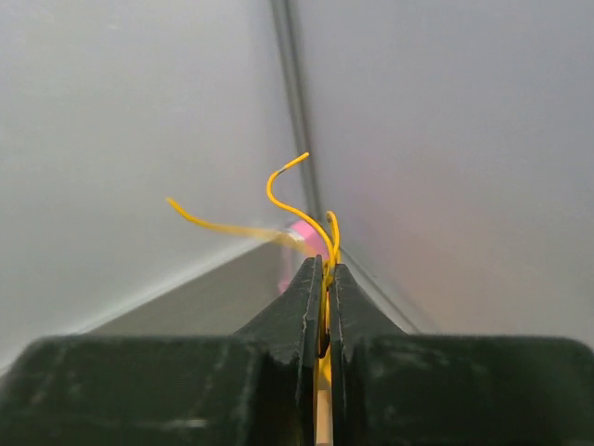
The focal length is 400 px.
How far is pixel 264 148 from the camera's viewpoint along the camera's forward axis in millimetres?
779

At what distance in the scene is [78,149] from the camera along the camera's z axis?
62.4 cm

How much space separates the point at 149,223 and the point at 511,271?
1.967 feet

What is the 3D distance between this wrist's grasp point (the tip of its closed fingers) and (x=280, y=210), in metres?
0.741

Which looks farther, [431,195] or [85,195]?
[85,195]

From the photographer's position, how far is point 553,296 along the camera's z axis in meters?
0.401

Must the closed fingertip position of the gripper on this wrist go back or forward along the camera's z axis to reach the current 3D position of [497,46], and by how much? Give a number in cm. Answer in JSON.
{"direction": "forward", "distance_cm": 19.1}

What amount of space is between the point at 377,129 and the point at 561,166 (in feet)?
0.911

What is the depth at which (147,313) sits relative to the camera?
788mm

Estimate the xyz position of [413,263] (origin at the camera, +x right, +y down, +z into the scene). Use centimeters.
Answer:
(19.1, 6.6, 64.1)

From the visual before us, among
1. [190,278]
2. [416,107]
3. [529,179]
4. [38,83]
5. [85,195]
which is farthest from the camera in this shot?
[190,278]

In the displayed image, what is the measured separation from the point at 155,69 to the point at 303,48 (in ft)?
0.764

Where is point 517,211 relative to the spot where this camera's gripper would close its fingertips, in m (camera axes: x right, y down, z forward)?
(0.219, -0.030, 0.248)

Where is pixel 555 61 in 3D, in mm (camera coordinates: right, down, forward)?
(205, -128, 299)

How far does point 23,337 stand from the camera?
0.717 metres

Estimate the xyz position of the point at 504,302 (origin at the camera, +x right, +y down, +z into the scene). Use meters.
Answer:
(0.259, 0.099, 0.478)

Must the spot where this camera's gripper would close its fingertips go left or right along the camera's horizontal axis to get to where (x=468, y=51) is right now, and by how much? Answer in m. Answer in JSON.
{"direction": "right", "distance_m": 0.154}

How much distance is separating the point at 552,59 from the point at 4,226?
0.732 metres

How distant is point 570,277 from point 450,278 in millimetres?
198

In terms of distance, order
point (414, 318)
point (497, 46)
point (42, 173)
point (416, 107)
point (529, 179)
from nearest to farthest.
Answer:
1. point (497, 46)
2. point (529, 179)
3. point (416, 107)
4. point (42, 173)
5. point (414, 318)

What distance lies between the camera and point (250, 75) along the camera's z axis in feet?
2.254

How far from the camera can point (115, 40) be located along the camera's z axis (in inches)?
22.42

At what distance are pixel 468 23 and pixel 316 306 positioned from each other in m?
0.364

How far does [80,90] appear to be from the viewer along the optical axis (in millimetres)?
584

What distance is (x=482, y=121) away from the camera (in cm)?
39.1

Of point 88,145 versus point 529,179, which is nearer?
point 529,179

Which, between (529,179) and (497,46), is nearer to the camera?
(497,46)
